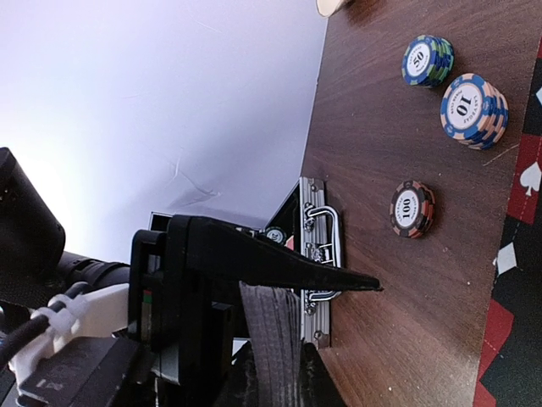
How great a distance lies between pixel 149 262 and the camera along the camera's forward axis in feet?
0.355

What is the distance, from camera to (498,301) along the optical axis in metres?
0.109

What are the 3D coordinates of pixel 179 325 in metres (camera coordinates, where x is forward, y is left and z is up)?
(0.098, 0.036, -0.047)

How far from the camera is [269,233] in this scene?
1.581 feet

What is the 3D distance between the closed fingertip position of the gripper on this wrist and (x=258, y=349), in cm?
2.2

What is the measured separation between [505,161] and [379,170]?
0.130m

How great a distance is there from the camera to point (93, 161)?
463 millimetres

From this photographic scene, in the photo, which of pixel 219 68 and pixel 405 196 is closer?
pixel 405 196

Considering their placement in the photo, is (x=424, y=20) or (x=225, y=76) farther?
(x=225, y=76)

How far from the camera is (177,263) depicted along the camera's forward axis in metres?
0.101

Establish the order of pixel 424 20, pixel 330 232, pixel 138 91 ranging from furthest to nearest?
pixel 138 91 → pixel 330 232 → pixel 424 20

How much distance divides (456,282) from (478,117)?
0.095m

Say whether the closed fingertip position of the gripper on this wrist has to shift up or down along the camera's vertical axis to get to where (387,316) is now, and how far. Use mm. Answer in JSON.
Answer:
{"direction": "down", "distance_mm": 36}

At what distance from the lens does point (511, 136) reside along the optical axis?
0.374 feet

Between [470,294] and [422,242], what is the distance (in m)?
0.056

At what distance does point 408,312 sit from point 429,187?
8.9 centimetres

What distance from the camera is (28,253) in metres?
0.097

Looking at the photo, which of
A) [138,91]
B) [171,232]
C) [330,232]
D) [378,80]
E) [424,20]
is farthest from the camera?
[138,91]

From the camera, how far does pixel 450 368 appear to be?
0.129 metres

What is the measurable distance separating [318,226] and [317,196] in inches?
1.73

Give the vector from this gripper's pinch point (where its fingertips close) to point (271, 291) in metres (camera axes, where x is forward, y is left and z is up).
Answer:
(0.000, 0.003, 0.025)

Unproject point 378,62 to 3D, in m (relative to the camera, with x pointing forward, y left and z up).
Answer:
(0.260, -0.106, 0.143)

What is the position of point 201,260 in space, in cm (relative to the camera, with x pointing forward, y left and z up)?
(10.1, 2.7, -2.2)

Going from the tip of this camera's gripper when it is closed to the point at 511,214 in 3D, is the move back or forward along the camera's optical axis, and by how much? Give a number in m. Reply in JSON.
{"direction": "forward", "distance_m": 0.018}

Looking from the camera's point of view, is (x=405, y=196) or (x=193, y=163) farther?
(x=193, y=163)

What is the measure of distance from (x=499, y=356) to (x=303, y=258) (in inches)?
4.52

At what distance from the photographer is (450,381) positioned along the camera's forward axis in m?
0.125
